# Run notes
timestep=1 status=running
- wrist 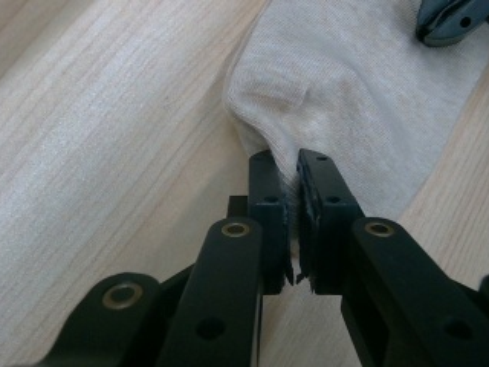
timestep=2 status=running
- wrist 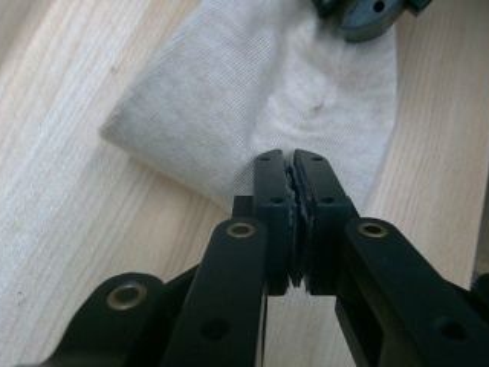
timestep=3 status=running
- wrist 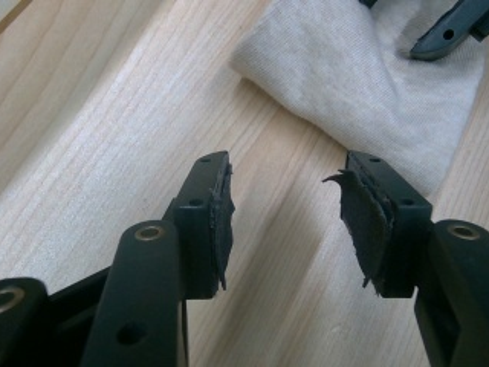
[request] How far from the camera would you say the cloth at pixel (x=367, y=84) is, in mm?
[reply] around 116 mm
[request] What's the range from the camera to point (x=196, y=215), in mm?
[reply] around 74 mm
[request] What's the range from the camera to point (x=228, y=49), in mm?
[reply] around 136 mm
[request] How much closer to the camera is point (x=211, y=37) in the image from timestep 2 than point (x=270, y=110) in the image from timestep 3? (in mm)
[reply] 34 mm
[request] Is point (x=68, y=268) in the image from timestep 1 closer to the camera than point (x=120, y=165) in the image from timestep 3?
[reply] yes
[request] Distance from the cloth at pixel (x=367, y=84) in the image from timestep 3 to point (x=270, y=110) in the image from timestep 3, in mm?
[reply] around 37 mm
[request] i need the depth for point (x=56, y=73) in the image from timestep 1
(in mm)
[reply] around 109 mm
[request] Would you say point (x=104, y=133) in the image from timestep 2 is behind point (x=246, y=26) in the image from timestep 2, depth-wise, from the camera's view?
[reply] no
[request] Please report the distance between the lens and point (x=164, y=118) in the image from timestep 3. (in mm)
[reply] around 128 mm
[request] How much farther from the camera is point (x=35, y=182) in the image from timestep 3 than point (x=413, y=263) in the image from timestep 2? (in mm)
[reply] 61 mm
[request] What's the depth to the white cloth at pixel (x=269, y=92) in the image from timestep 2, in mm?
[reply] around 113 mm
